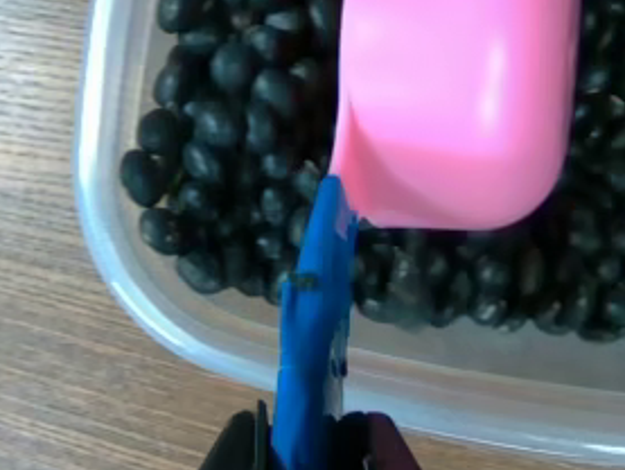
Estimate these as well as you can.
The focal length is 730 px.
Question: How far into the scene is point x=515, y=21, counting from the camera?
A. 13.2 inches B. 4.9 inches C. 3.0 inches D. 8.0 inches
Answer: B

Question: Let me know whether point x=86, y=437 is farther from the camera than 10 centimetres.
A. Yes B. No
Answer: A

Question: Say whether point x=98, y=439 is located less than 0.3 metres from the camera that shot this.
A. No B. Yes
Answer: B

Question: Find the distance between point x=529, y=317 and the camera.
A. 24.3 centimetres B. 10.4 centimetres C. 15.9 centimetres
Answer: C

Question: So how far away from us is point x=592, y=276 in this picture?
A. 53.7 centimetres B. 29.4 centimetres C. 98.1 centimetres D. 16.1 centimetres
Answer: D

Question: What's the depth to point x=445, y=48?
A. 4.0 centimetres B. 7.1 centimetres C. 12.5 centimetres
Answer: C

